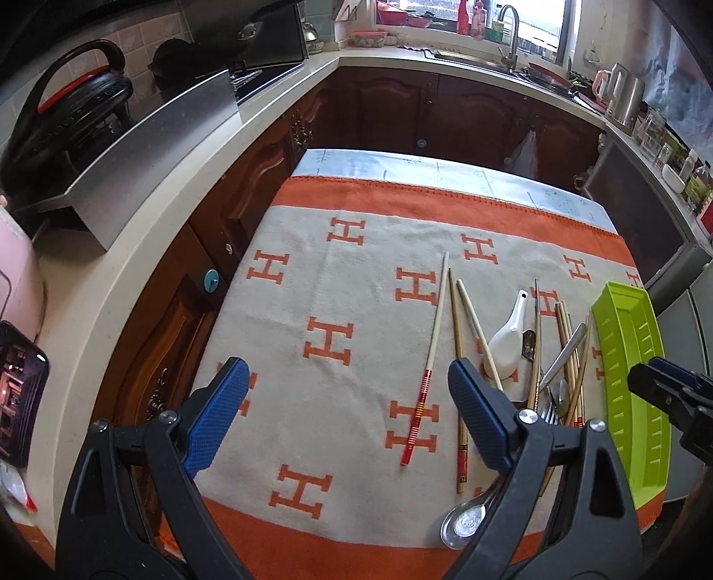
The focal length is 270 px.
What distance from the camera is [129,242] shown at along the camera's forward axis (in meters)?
0.224

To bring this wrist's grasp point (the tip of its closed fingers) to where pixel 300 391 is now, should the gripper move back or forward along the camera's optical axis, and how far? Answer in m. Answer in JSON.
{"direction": "forward", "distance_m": 0.106}

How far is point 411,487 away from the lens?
18.2cm

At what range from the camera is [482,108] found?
76.3cm

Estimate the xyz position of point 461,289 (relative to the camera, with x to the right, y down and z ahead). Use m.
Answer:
(0.126, 0.010, 0.290)

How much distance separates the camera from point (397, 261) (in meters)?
0.319

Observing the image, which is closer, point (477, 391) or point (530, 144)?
point (477, 391)

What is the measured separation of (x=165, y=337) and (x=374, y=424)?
0.289 m

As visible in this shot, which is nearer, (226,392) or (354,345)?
(226,392)

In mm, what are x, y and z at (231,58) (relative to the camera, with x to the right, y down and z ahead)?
(-295, -559, 472)

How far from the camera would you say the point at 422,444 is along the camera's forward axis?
0.204 meters

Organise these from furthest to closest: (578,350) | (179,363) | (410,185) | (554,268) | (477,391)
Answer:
(410,185), (179,363), (554,268), (578,350), (477,391)

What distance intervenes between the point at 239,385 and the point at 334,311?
18.3 cm

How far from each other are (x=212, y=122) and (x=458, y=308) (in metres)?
0.453

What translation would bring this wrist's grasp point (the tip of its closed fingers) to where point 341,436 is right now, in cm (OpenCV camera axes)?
(-0.7, 10.2, 8.2)

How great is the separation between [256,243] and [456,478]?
349 millimetres

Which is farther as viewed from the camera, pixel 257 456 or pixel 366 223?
pixel 366 223

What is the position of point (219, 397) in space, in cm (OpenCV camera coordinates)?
(-4.8, 4.3, 8.7)

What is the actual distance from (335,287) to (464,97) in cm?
89.6

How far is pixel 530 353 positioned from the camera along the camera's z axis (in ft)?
0.793

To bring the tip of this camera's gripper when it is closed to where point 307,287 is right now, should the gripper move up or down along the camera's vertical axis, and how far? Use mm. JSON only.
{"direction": "up", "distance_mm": 27}

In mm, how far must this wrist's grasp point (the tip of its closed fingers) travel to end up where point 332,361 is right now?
131

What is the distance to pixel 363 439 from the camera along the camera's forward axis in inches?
8.28

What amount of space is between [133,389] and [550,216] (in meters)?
0.667

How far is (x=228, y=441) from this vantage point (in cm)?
20.6

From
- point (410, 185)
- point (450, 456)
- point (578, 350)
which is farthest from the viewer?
point (410, 185)

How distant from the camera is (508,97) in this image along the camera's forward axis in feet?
2.272
